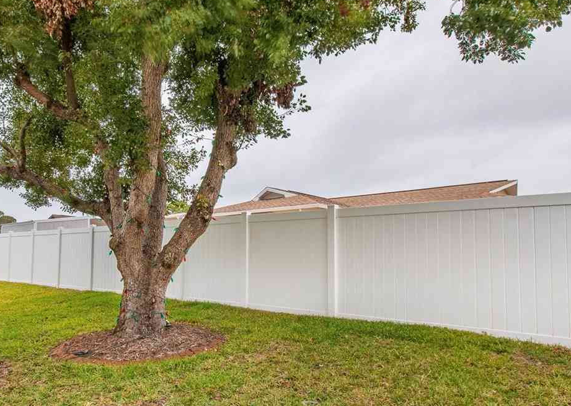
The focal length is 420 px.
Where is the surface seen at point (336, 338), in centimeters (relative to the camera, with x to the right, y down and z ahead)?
(64, 182, 561)

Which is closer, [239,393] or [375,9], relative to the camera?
[239,393]

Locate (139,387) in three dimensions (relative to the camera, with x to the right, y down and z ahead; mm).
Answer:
(-1457, 1842, 3846)

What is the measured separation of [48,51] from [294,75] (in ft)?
10.9

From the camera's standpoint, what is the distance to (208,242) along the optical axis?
27.4 feet

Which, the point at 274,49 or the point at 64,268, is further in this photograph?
the point at 64,268

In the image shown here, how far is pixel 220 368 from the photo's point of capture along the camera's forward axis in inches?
175

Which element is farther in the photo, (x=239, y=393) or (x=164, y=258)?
(x=164, y=258)

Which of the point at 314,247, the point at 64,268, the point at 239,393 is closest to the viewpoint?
the point at 239,393

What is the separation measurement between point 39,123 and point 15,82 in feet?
2.73

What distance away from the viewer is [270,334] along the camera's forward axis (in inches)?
230

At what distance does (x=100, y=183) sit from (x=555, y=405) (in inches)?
260

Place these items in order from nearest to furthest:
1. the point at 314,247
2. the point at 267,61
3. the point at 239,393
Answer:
the point at 239,393 → the point at 267,61 → the point at 314,247

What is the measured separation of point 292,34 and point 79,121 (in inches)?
121

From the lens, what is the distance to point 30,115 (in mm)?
6303

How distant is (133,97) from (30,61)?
1.64 metres

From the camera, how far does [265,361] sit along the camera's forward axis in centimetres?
469

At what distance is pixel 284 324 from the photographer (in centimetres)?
638

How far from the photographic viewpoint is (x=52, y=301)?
880cm

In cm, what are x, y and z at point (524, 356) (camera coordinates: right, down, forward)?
(254, 170, 491)

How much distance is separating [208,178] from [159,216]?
37.8 inches

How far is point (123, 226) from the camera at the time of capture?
18.3 ft

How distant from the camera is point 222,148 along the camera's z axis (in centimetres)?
566
